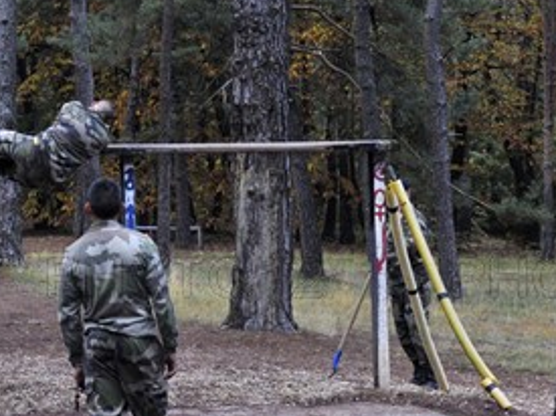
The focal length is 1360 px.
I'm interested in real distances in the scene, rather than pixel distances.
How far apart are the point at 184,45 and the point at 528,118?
16.1 metres

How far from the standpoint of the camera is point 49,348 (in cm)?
1548

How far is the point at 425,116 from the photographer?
30.0 metres

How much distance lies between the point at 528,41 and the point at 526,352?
1298 inches

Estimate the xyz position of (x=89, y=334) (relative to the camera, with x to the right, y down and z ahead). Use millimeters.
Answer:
(-998, 671, 7218)

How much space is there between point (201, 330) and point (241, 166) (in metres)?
2.33

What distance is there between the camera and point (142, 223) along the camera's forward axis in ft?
155

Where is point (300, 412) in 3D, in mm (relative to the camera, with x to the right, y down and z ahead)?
(181, 1675, 11169)

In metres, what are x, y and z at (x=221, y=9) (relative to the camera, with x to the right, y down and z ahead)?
(-1.28, -4.50, 30.61)

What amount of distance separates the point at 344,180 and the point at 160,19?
16961mm

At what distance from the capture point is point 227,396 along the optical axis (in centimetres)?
1206

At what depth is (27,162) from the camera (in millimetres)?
10224

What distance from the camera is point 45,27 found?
43494mm

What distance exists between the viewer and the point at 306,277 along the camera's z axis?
28.2 m

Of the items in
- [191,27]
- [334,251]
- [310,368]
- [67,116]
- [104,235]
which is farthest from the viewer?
[334,251]

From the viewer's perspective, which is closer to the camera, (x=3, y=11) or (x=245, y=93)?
(x=245, y=93)

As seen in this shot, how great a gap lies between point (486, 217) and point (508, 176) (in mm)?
3671

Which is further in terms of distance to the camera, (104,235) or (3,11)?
(3,11)

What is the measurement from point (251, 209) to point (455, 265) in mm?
8066

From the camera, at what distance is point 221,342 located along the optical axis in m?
15.8

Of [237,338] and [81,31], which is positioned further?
[81,31]

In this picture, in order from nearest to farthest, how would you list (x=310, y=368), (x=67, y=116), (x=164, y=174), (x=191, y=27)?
1. (x=67, y=116)
2. (x=310, y=368)
3. (x=164, y=174)
4. (x=191, y=27)

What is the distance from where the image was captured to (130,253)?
7250 mm
